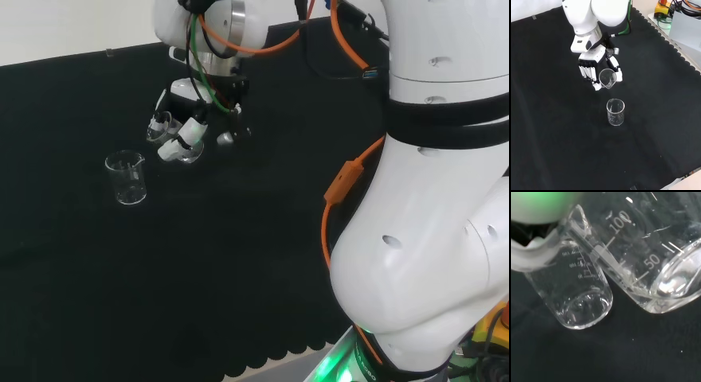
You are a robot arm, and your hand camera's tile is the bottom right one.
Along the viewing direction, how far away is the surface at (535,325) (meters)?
It's 0.271 meters away.

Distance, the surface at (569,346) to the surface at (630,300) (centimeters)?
Estimated: 7.6 centimeters.

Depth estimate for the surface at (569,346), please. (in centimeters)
It's 23.2 centimeters away.

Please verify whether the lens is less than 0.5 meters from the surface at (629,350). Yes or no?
Yes.

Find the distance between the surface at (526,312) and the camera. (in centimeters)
I'd say 29.4 centimeters.

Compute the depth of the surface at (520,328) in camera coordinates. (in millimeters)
Roughly 275 millimeters.

